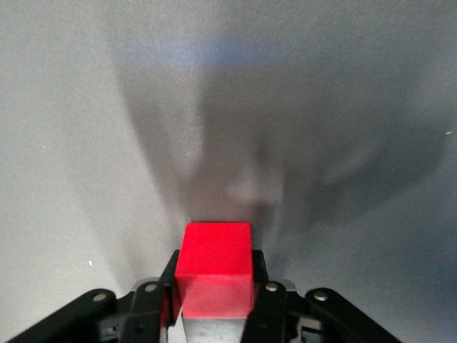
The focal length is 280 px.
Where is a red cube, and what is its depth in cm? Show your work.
Position in the image: (214, 266)
Opposite edges: (214, 222), (214, 319)
Size in pixels = 319 - 222 = 97 px
Physical size ≈ 4.7 cm
Depth = focal length * physical size / size in pixels = 280 * 4.7 / 97 = 13.6 cm
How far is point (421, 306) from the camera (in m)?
0.176
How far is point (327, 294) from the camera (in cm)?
10.8
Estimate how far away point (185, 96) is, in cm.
11.7
